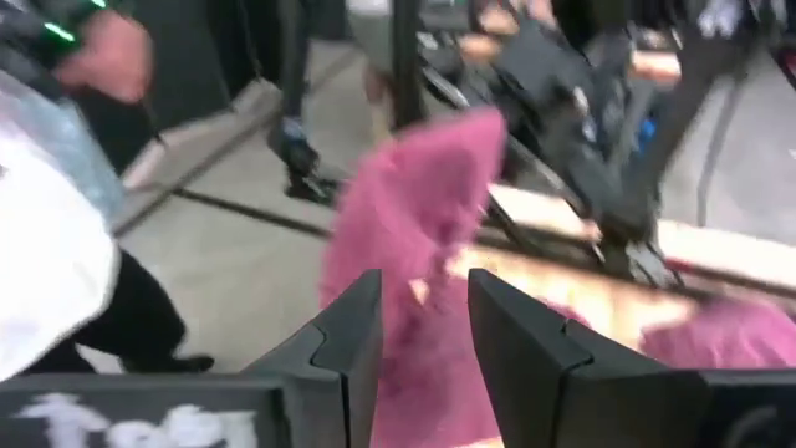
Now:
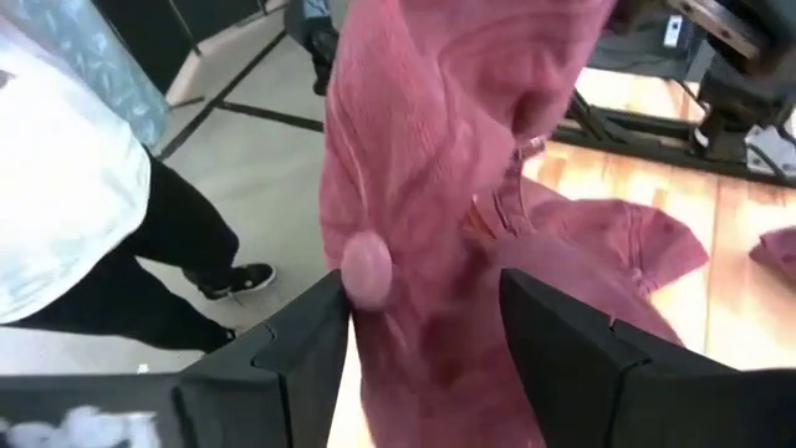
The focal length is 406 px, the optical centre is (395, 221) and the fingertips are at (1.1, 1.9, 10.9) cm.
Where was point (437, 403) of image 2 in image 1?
[388, 412]
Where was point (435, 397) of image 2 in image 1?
[388, 407]
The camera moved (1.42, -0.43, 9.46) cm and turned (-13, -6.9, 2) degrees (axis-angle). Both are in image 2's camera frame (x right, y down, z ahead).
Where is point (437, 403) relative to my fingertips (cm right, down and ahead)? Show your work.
In image 1: (388, 412)
Lens distortion: small
Without the rotation = (388, 412) rotated by (13, 6.9, -2) degrees = (441, 309)
Parallax in y = 309 - 403 = -94 px
Pixels from centre = 309 - 221 = 88 px
Depth = (focal length × move down - pixels from centre × move ahead) / parallax = (406 × (-0.43) - 88 × 9.46) / (-94) = (-174.58 - 832.48) / (-94) = -1007.06 / (-94) = 10.7 cm
Right of the camera = (x - centre x) × depth / focal length = (437 - 395) × 10.7 / 406 = 1.1 cm
Down from the camera = (y - centre y) × depth / focal length = (403 - 221) × 10.7 / 406 = 4.8 cm
From the fingertips = (right, down, depth) - fingertips = (1.1, 4.8, 10.7) - (1.1, 1.9, 10.9) = (0.0, 2.9, -0.2) cm
Between the fingers? no
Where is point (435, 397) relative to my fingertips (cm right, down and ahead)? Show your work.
In image 1: (388, 407)
Lens distortion: small
Without the rotation = (388, 407) rotated by (13, 6.9, -2) degrees = (441, 304)
Parallax in y = 304 - 397 = -93 px
Pixels from centre = 304 - 221 = 83 px
Depth = (focal length × move down - pixels from centre × move ahead) / parallax = (406 × (-0.43) - 83 × 9.46) / (-93) = (-174.58 - 785.18) / (-93) = -959.76 / (-93) = 10.3 cm
Right of the camera = (x - centre x) × depth / focal length = (435 - 395) × 10.3 / 406 = 1.0 cm
Down from the camera = (y - centre y) × depth / focal length = (397 - 221) × 10.3 / 406 = 4.5 cm
From the fingertips = (right, down, depth) - fingertips = (1.0, 4.5, 10.3) - (1.1, 1.9, 10.9) = (-0.1, 2.6, -0.6) cm
Between the fingers? no
